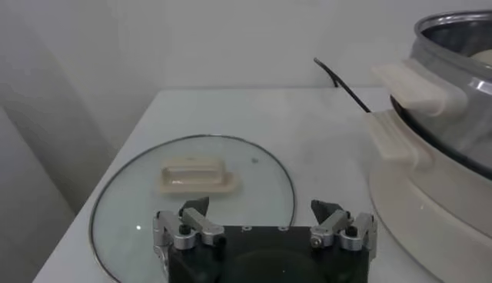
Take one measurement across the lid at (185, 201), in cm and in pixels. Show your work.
Physical size ≈ 27.4 cm
Endpoints: (91, 244), (278, 160)
Apparent size = √((278 − 91)² + (244 − 160)²) = 205 px
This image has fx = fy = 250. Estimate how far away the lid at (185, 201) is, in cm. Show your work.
Depth = focal length × physical size / apparent size = 250 × 27.4 / 205 = 33.4 cm
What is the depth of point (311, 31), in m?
0.553
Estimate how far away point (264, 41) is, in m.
0.564
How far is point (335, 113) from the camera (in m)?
0.527
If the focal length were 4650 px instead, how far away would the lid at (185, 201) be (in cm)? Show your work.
Depth = focal length × physical size / apparent size = 4650 × 27.4 / 205 = 621.5 cm
